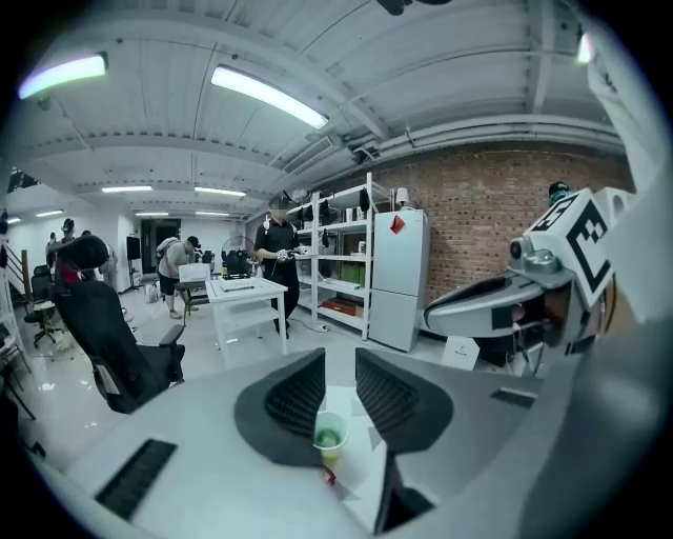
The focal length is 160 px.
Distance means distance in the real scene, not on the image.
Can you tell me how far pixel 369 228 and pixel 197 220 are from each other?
18.496ft

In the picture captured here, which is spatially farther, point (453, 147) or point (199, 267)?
point (199, 267)

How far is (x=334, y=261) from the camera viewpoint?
2.659 meters

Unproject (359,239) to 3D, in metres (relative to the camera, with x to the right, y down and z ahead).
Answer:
(0.366, -0.503, 2.519)

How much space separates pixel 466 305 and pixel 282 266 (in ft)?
6.272

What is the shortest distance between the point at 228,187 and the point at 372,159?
13.177 feet

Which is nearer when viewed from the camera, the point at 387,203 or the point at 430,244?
the point at 430,244

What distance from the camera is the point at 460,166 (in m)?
1.447

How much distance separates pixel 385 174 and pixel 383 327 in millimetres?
2192

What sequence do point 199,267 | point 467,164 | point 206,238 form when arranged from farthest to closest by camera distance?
point 206,238, point 199,267, point 467,164

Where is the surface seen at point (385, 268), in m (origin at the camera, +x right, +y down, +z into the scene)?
(0.526, -0.017, 1.661)

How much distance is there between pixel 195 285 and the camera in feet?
6.077

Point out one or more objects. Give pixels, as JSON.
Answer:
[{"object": "cup", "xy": [329, 432]}]

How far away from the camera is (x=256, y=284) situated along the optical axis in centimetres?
133.0

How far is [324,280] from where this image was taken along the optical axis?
247.5 centimetres

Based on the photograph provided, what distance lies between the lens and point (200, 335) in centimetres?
166.5

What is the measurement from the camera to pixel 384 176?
2168mm

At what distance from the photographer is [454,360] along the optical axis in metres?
1.236
